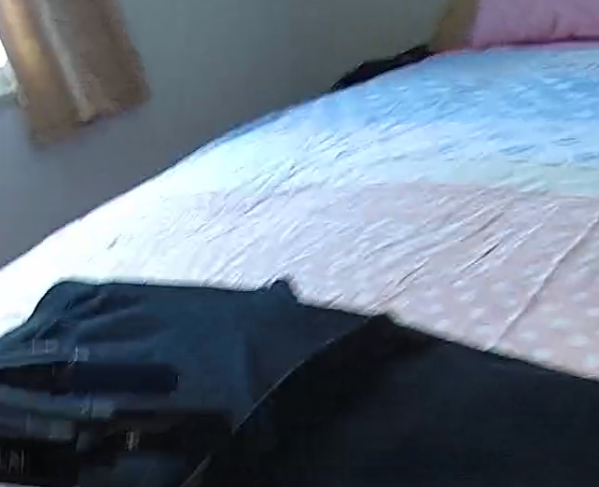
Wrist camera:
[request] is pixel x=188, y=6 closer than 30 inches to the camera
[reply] No.
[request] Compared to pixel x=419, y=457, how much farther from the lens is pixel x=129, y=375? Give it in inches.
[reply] 2.5 inches.
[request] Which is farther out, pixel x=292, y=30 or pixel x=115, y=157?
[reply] Pixel x=292, y=30.
